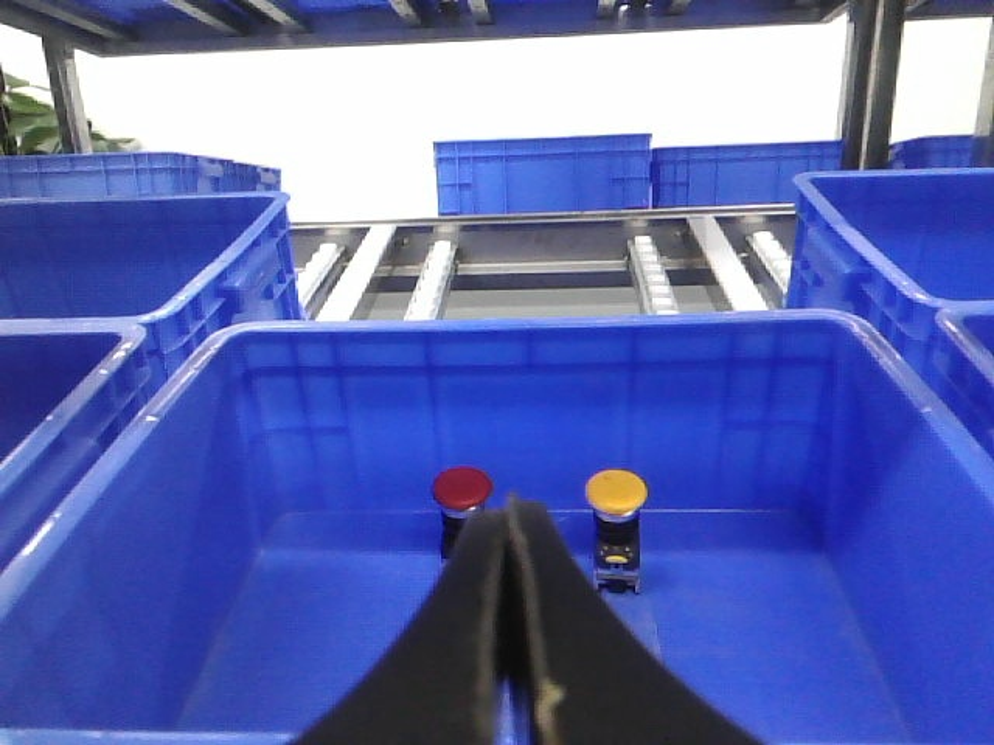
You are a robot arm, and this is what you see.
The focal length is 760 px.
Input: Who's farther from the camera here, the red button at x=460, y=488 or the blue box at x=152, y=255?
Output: blue box
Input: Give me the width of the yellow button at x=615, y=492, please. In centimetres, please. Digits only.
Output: 3.7
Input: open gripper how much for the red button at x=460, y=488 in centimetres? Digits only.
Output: 3.7
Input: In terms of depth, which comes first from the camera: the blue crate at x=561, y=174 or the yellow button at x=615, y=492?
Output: yellow button
